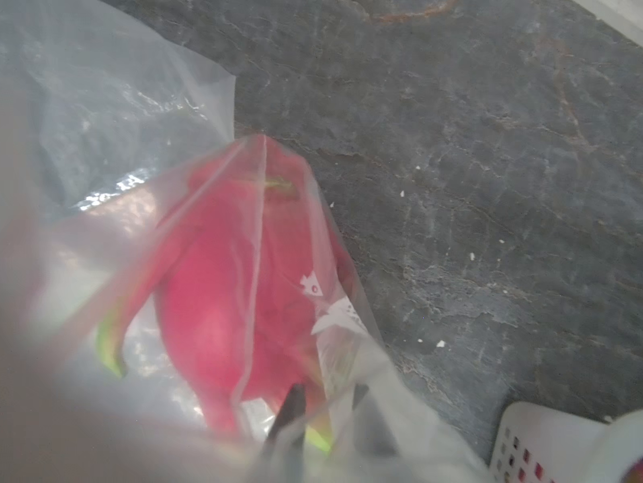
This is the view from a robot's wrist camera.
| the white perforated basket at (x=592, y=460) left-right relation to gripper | right |
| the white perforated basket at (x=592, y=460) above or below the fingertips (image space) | below |
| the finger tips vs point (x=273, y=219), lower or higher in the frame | lower |
